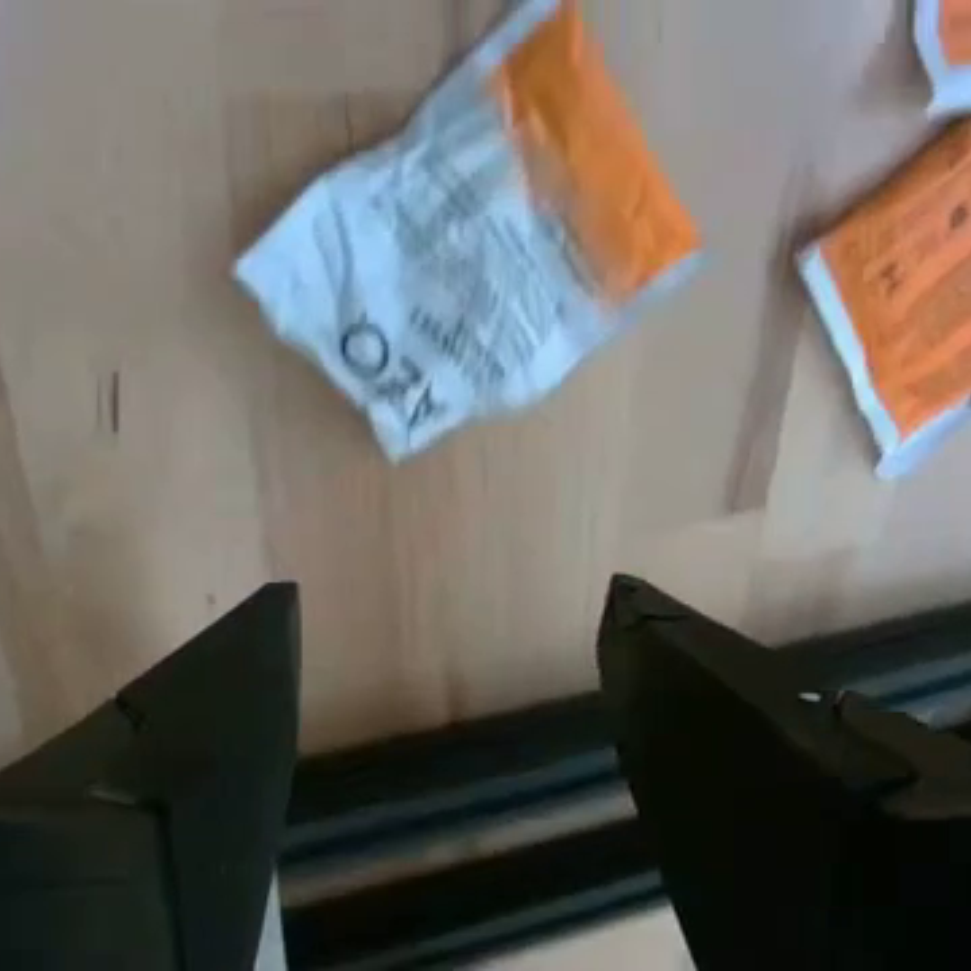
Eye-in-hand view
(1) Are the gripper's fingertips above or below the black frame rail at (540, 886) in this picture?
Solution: above
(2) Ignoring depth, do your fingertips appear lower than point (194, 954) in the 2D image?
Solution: no
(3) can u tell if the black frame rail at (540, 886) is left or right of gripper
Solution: right
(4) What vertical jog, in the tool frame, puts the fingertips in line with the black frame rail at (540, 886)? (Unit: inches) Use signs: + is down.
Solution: 5
